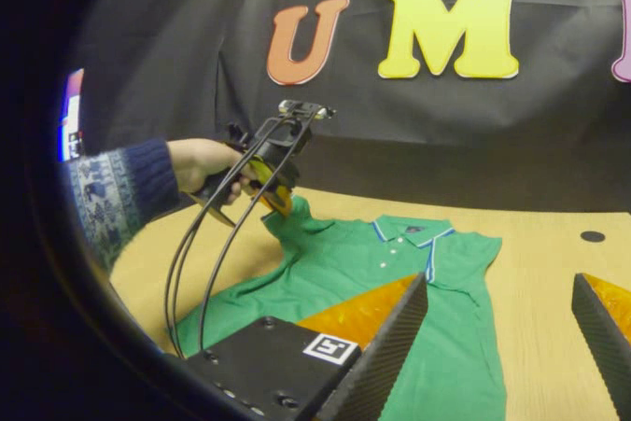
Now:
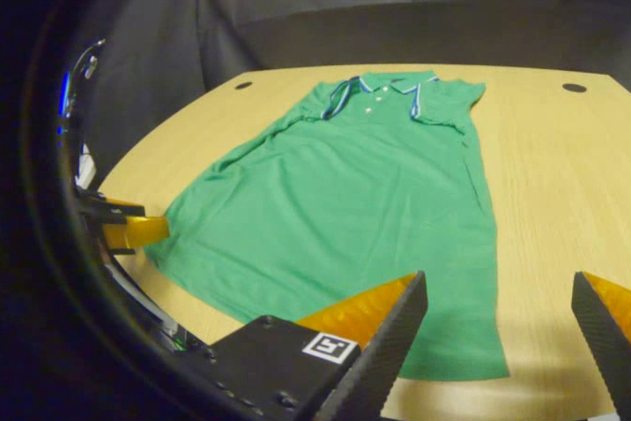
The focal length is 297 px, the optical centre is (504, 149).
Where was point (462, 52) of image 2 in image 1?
[479, 195]
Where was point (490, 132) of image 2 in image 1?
[504, 300]
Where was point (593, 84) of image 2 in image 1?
[611, 229]
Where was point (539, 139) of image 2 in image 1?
[553, 309]
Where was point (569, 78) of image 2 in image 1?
[588, 224]
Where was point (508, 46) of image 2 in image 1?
[526, 190]
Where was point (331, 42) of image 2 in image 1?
[349, 171]
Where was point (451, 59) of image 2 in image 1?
[468, 201]
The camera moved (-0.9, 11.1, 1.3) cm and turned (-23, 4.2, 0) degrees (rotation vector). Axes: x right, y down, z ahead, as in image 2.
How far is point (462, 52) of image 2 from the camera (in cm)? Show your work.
In image 1: (479, 195)
Lens distortion: too large to triangulate
Estimated depth ≈ 69.8 cm
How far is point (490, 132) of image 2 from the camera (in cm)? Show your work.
In image 1: (504, 300)
Lens distortion: too large to triangulate
Estimated depth ≈ 43.6 cm
